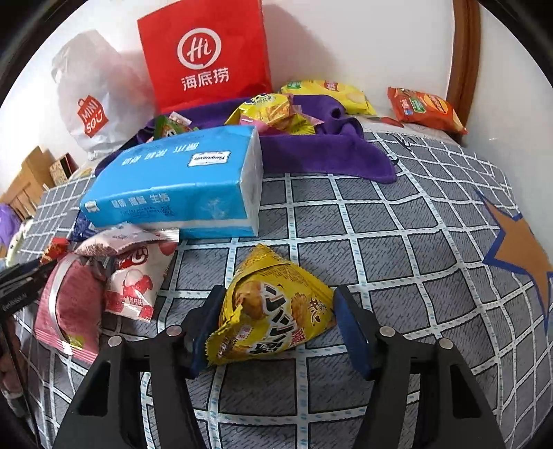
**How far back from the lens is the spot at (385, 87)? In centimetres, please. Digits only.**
37.0

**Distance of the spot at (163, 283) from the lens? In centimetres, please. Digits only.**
13.3

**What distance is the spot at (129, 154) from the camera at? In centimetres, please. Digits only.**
14.9

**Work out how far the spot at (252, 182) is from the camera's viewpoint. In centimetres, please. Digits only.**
14.5

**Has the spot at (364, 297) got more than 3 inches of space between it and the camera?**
yep

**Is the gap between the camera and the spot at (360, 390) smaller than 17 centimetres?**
yep

